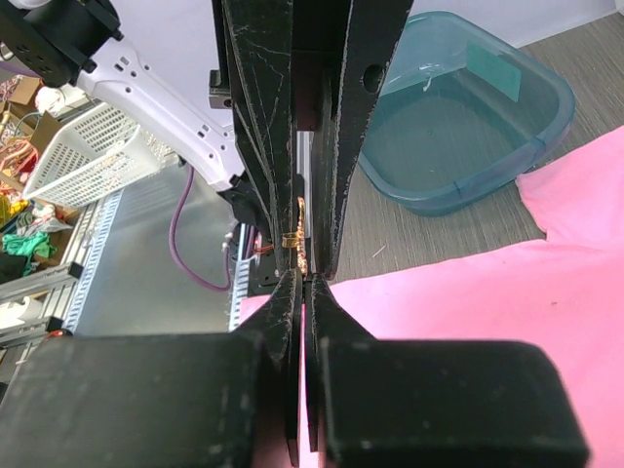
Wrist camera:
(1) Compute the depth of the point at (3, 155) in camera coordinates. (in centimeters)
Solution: Approximately 230.1 centimetres.
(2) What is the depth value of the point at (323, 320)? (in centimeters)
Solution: Approximately 9.3 centimetres.
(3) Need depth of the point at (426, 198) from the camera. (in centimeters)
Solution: Approximately 43.5 centimetres.
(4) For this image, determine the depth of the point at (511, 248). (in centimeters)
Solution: Approximately 44.2 centimetres.
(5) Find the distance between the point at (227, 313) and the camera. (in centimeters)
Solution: Approximately 56.3 centimetres.
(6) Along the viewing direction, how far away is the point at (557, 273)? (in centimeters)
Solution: Approximately 40.7 centimetres.
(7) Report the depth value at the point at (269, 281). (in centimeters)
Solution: Approximately 55.5 centimetres.
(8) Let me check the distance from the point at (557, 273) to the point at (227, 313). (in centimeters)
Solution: Approximately 42.5 centimetres.
